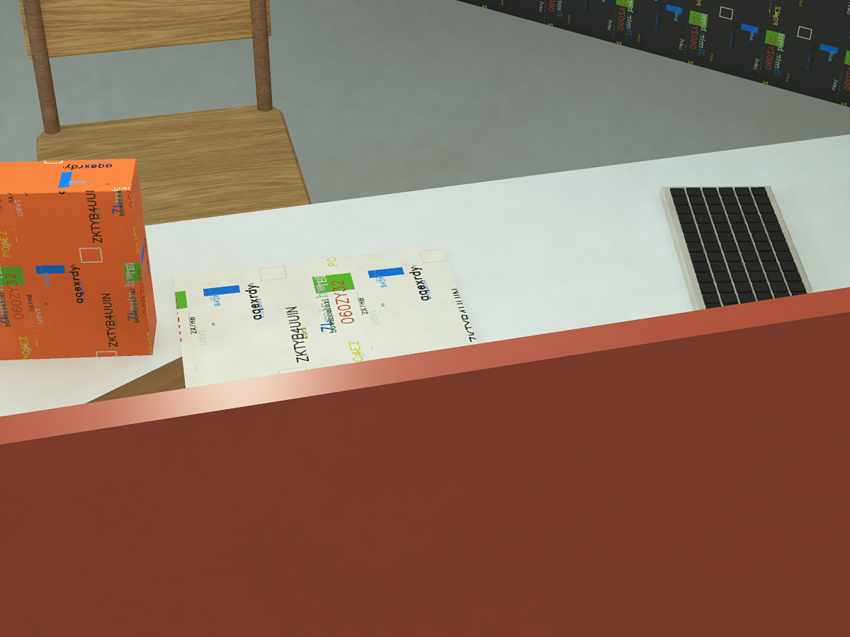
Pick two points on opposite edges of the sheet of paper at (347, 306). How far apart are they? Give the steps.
Real size ≈ 29.6 cm
Edges: (179, 331), (457, 291)
Size in pixels = √((457 - 179)² + (331 - 291)²) = 281 px
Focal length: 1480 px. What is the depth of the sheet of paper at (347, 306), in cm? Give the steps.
Distance = focal length · real size / size in pixels = 1480 · 29.6 / 281 = 155.9 cm
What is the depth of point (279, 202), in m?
2.449
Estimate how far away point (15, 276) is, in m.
1.426
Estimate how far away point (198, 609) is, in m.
0.777
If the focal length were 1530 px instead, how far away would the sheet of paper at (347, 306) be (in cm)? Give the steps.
Distance = focal length · real size / size in pixels = 1530 · 29.6 / 281 = 161.2 cm
